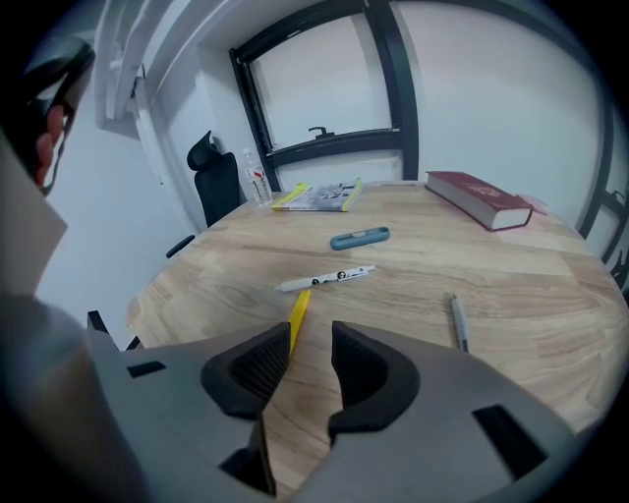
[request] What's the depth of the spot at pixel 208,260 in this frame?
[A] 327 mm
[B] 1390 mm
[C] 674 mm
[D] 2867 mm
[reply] [A]
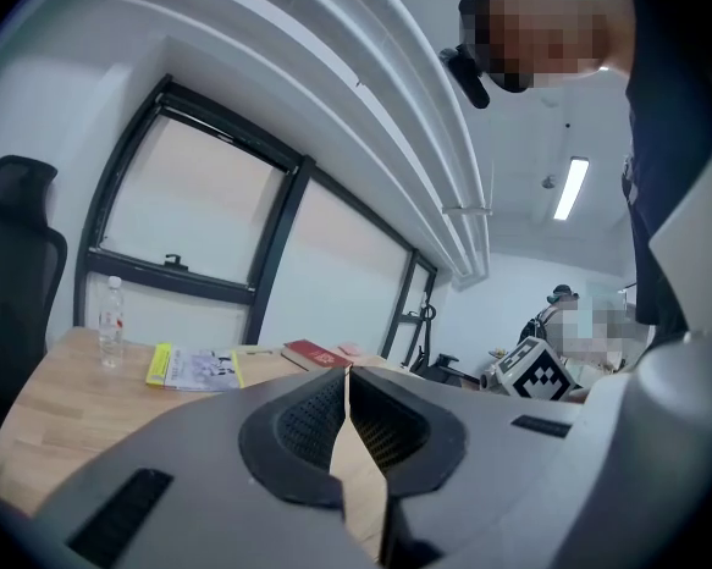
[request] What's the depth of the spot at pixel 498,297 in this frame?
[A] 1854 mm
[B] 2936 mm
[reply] [B]
